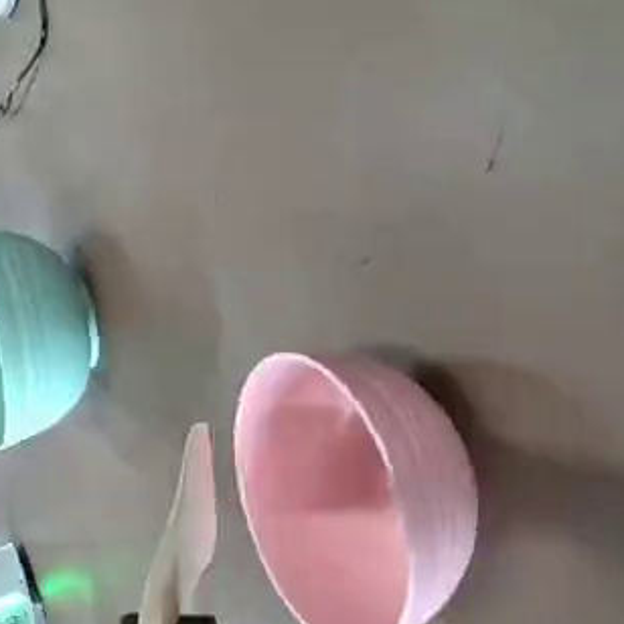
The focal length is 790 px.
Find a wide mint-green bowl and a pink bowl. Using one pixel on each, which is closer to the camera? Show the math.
Wide mint-green bowl: at (27, 323), depth ~ 61.2 cm
Pink bowl: at (357, 481), depth ~ 34.4 cm
Depths: 34.4 < 61.2
Closer to the camera: pink bowl
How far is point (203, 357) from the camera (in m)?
0.50
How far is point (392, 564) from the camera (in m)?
0.32
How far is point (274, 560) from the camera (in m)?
0.34
